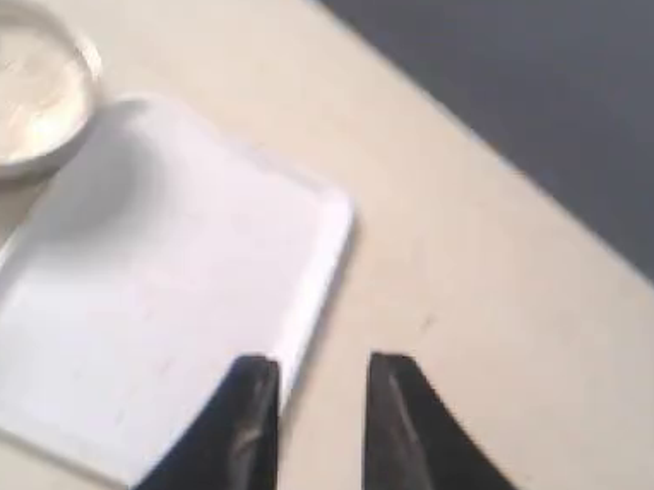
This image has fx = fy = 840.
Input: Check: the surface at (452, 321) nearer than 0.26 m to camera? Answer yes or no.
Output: No.
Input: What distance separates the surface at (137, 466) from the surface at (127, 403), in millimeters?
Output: 36 mm.
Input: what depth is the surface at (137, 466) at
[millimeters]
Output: 480 mm.
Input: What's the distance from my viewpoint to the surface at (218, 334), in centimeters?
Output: 53.1 cm.
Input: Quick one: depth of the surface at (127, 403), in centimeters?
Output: 49.4 cm.
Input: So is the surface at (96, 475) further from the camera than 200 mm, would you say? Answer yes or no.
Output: Yes.
